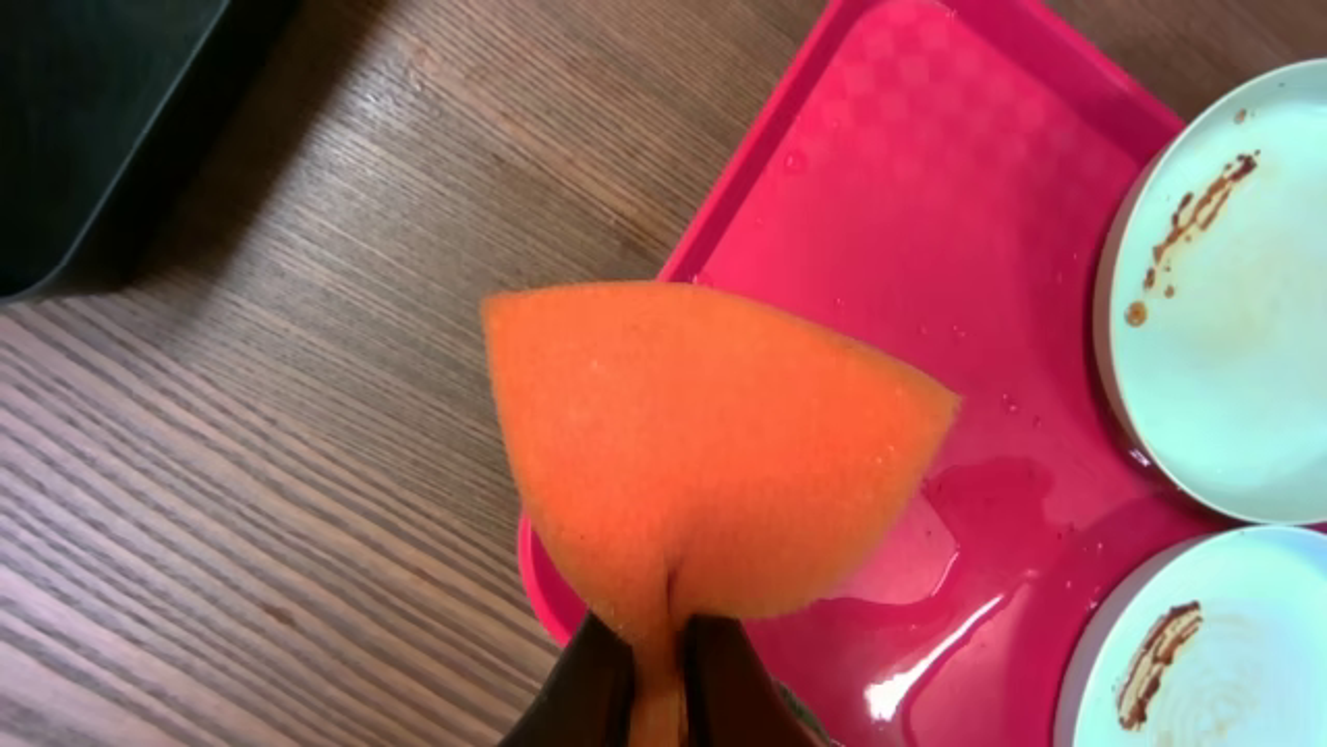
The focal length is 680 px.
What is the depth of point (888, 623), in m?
0.266
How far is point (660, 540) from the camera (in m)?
0.086
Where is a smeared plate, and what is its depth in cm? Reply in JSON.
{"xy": [1213, 260], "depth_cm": 28.6}
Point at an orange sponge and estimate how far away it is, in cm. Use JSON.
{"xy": [720, 436], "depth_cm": 9.5}
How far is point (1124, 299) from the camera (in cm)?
27.7
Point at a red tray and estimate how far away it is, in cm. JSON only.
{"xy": [950, 144], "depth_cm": 27.1}
